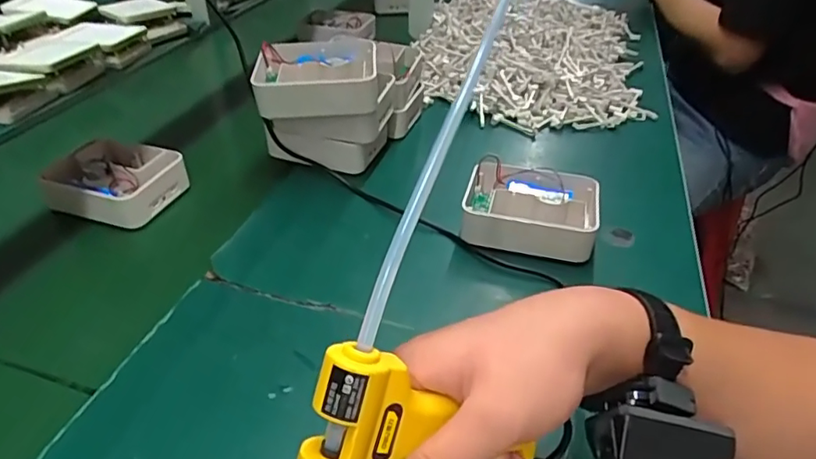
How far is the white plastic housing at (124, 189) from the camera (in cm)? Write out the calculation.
Edges: (48, 166), (179, 196)
Actual size: about 14.9 cm
Size in the image = sqrt((179 - 48)^2 + (196 - 166)^2) = 134 px
Focal length: about 550 px
Depth = focal length * actual size / size in the image = 550 * 14.9 / 134 = 61.2 cm
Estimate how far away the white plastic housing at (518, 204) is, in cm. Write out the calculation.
Edges: (463, 195), (599, 225)
Actual size: about 14.0 cm
Size in the image = sqrt((599 - 463)^2 + (225 - 195)^2) = 139 px
Depth = focal length * actual size / size in the image = 550 * 14.0 / 139 = 55.4 cm
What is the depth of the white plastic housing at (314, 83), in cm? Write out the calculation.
Edges: (251, 81), (377, 72)
Actual size: about 13.7 cm
Size in the image = sqrt((377 - 251)^2 + (81 - 72)^2) = 126 px
Depth = focal length * actual size / size in the image = 550 * 13.7 / 126 = 59.8 cm
